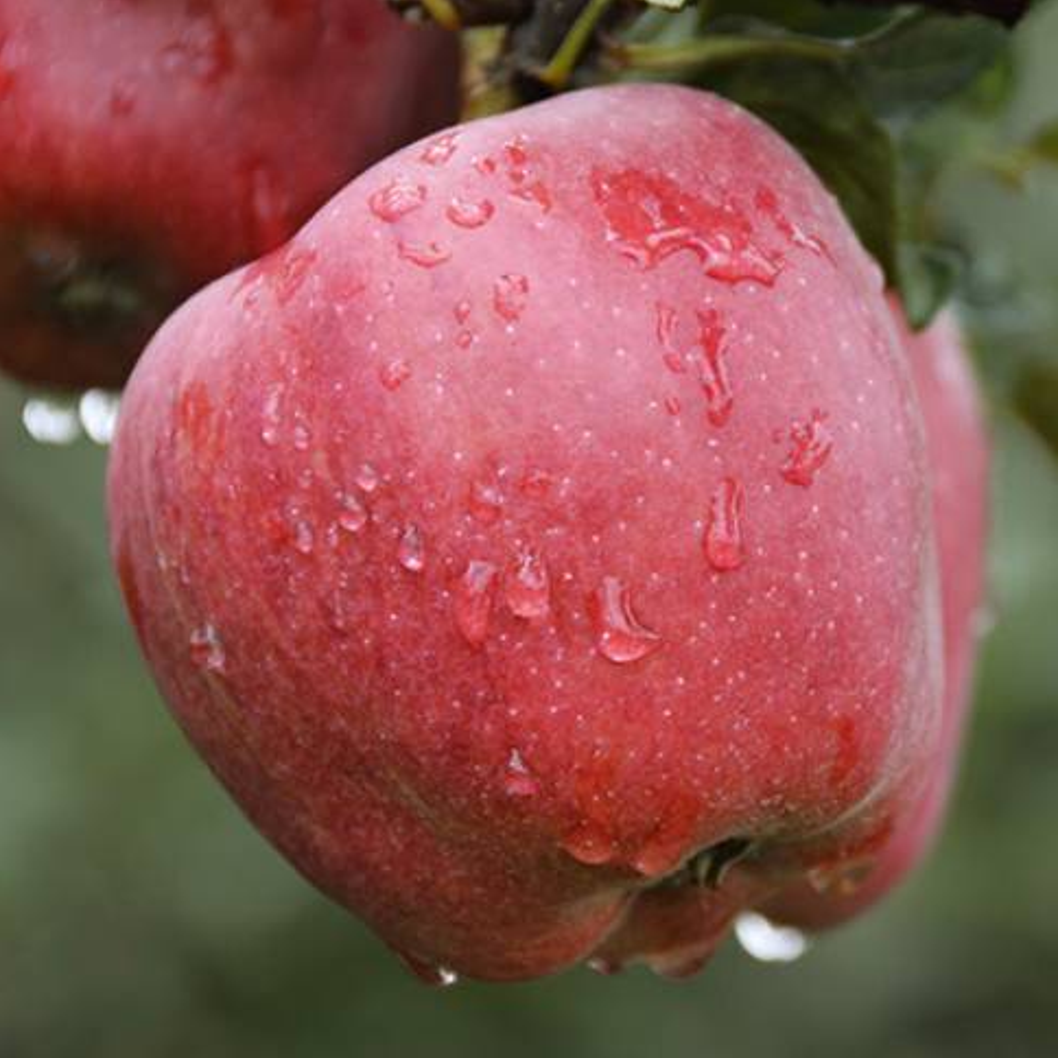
Need to know the nearer one: the green leaf at column 827, row 140 or the large red apple at column 543, row 538. -> The large red apple
What's the depth to the hanging water drop at column 724, row 527? No need to be exact. Spell it out. -> Two hundred ninety-five millimetres
Now find how far the large red apple at column 543, row 538 is from the water droplet on apple at column 678, row 226. No need to be exact. Spell it out. -> Thirty-one millimetres
